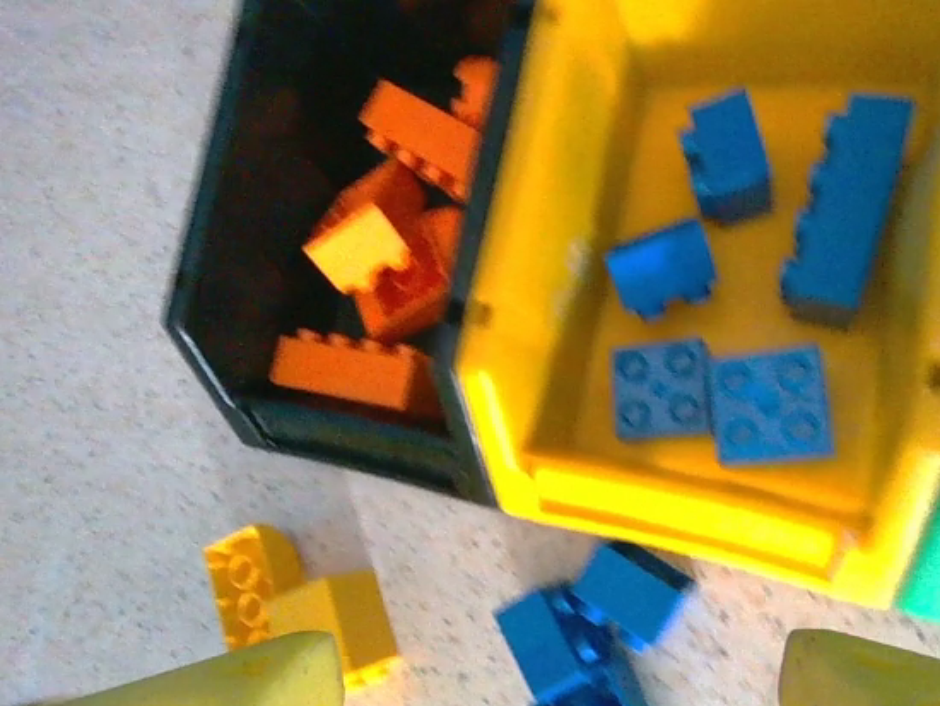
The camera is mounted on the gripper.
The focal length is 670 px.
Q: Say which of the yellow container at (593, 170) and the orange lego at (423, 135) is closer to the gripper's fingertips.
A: The yellow container
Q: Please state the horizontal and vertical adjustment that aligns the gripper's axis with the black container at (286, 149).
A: 102 millimetres left, 52 millimetres up
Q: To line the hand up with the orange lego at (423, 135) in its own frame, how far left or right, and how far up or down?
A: 50 millimetres left, 56 millimetres up
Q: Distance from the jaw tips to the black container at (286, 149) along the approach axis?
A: 203 millimetres
